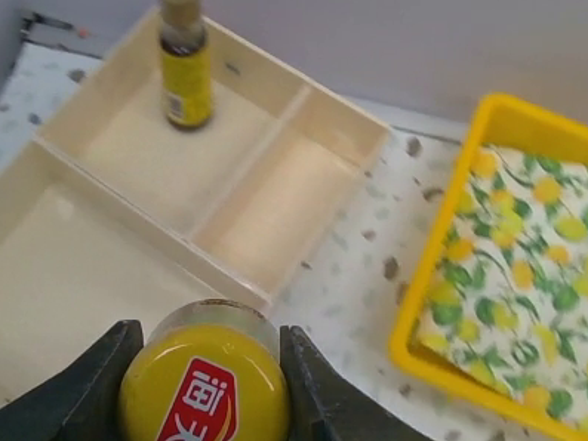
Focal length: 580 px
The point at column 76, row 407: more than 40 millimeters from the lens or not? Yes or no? Yes.
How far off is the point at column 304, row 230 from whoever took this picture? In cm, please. 49.4 centimeters.
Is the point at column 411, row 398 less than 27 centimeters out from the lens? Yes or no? No.
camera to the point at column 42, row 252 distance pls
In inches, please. 18.2 inches.
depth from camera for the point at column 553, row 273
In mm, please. 477 millimeters.
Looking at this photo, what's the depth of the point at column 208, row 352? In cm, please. 10.2 centimeters.
